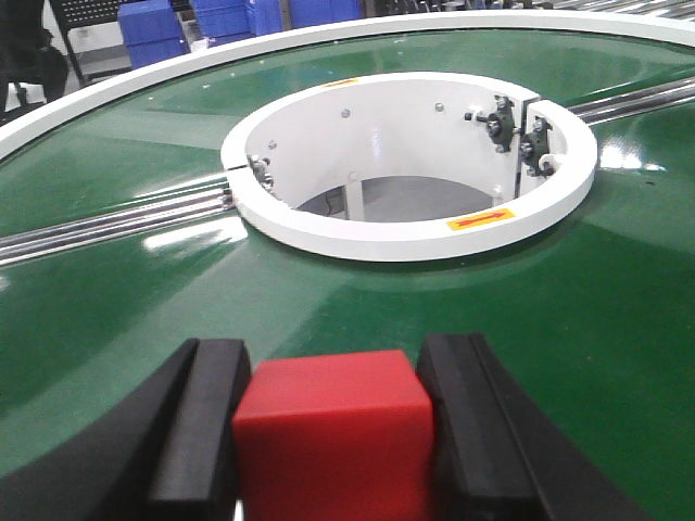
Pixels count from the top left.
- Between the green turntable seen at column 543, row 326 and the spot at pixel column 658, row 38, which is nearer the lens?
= green turntable seen at column 543, row 326
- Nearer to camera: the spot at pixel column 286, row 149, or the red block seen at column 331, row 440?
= red block seen at column 331, row 440
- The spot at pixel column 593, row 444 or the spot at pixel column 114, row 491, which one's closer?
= spot at pixel column 114, row 491
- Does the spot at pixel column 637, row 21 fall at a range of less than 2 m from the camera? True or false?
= True.
